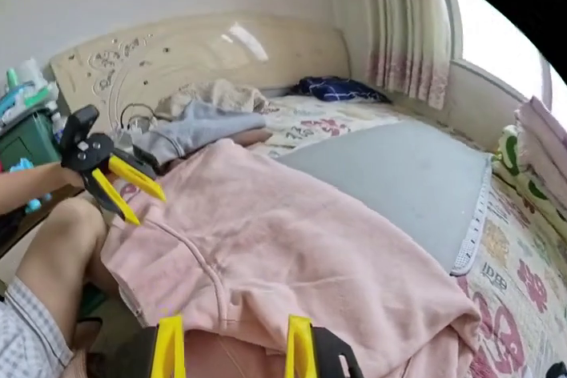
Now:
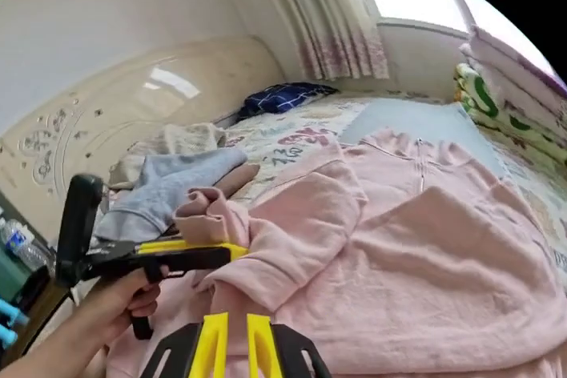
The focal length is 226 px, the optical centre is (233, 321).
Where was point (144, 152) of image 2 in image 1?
[192, 95]
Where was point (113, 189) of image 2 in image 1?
[156, 116]
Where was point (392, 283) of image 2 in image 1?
[294, 212]
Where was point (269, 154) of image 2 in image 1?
[287, 128]
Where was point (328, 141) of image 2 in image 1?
[338, 134]
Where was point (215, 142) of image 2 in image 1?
[253, 106]
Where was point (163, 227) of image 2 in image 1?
[181, 153]
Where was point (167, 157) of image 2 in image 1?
[208, 105]
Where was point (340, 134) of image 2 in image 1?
[351, 132]
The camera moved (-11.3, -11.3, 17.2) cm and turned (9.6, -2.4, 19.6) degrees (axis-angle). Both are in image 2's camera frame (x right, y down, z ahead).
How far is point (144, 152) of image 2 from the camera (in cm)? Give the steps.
In image 1: (192, 95)
Lens distortion: too large to triangulate
Depth ≈ 69.2 cm
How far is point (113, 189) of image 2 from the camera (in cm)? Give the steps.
In image 1: (156, 116)
Lens distortion: too large to triangulate
Depth ≈ 64.9 cm
